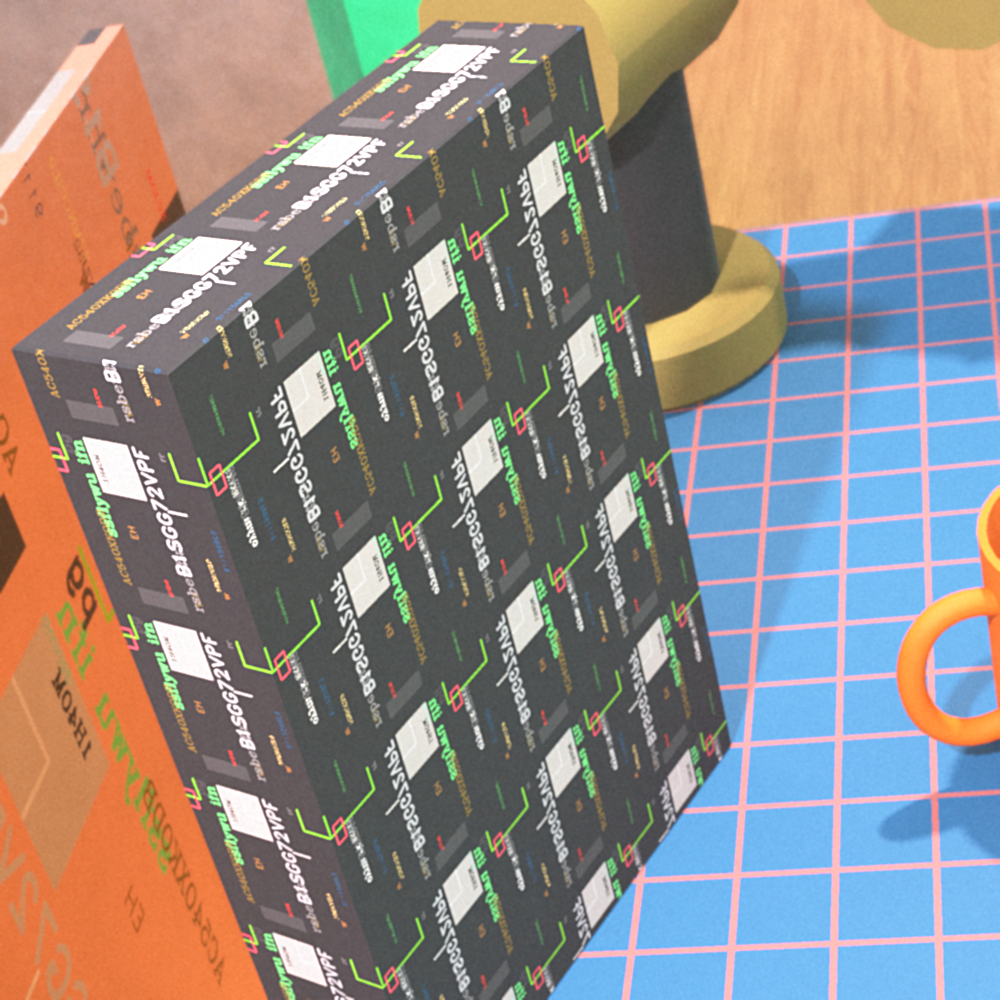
The spot at (644, 141) is how far from the camera? Use cm.
98.2

Need the farther of the box at (401, 526) and the spot at (766, 205) from the camera.
spot at (766, 205)

For this image, is the camera closer to the spot at (283, 796) or not, when compared with the spot at (626, 390)?
Yes

